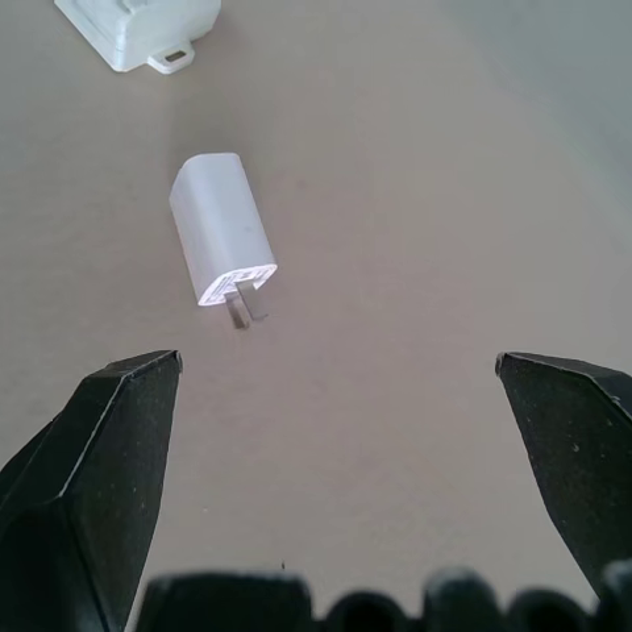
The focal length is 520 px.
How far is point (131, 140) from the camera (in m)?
0.221
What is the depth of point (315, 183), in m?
0.264
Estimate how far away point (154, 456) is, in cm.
8.7
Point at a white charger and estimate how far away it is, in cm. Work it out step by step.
Position in the image: (228, 253)
Edge pixels: (200, 154), (242, 301)
Span in the image = √((242 − 200)² + (301 − 154)²) = 153 px
Actual span ≈ 5.9 cm
Depth = focal length × actual span / span in the image = 520 × 5.9 / 153 = 20.1 cm
